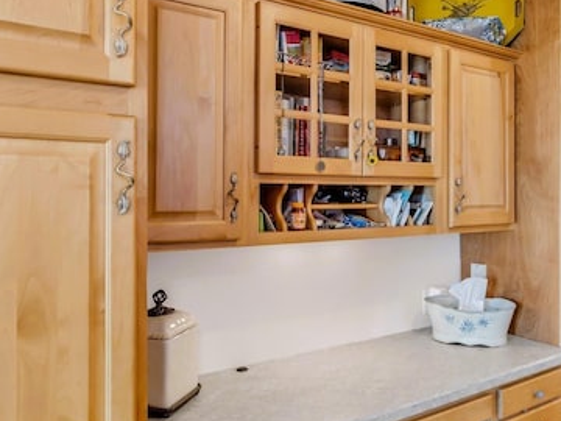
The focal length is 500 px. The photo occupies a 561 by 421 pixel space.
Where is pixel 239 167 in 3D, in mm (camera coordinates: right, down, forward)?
(-119, -124, 1481)

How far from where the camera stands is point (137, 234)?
1009 mm

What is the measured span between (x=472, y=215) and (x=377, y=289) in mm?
502

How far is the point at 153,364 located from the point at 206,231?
1.30ft

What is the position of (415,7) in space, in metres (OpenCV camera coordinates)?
(0.59, -0.88, 2.19)

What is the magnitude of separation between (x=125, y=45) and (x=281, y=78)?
26.6 inches

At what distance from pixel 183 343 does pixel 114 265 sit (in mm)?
553

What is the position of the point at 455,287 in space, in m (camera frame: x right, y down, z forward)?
(0.78, 0.34, 2.20)

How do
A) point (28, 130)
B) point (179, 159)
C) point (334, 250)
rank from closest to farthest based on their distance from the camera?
point (28, 130), point (179, 159), point (334, 250)

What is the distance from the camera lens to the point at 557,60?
2.02 meters

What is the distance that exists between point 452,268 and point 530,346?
505mm

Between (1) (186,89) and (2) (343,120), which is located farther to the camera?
(2) (343,120)

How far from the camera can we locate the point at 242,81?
1487 mm

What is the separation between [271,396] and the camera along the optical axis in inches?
61.7

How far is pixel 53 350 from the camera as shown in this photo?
0.93 m

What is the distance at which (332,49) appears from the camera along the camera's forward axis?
171cm

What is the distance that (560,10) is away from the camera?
201cm

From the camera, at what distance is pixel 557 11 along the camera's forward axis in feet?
6.62

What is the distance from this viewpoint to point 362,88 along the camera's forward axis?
1.72 m

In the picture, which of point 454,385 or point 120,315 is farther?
point 454,385

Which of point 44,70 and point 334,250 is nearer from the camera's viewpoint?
point 44,70

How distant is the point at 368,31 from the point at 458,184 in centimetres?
68

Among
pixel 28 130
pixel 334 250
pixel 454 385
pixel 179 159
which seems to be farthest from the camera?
pixel 334 250
